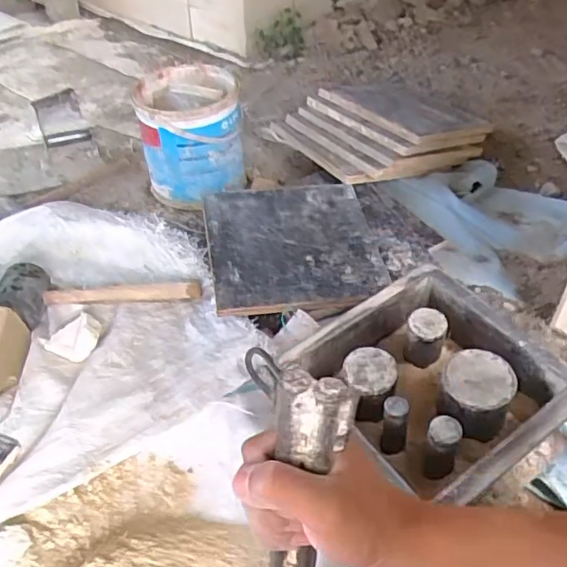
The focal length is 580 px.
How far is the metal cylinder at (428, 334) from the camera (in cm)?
68.4
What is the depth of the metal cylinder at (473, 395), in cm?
63.2
